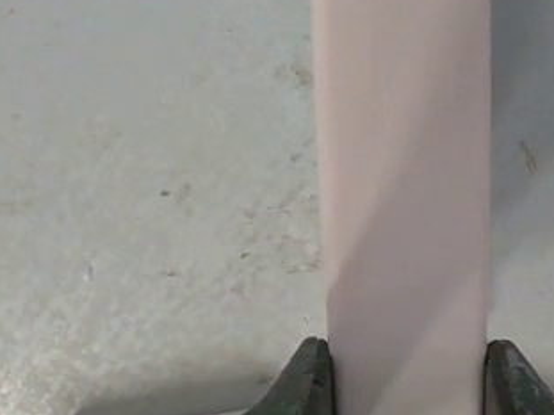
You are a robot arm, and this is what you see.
- Given the spot at column 223, row 32 and the spot at column 303, row 335, return the one closer to the camera. Reply in plain English.
- The nearer to the camera, of the spot at column 223, row 32 and the spot at column 303, row 335, is the spot at column 223, row 32.
- Say which is more distant from the camera: the spot at column 54, row 259 or the spot at column 476, row 196. Reply in plain English.
- As for the spot at column 54, row 259 and the spot at column 476, row 196, the farther away is the spot at column 54, row 259.
- What's the range from the camera to the spot at column 219, row 66? Reply in plain English.
- In camera coordinates, the spot at column 219, row 66 has a depth of 16.2 cm.
- How far off is the spot at column 503, row 40 from whoever took this picture? Reply in plain English.
- The estimated depth of the spot at column 503, row 40 from the camera is 15.2 cm.
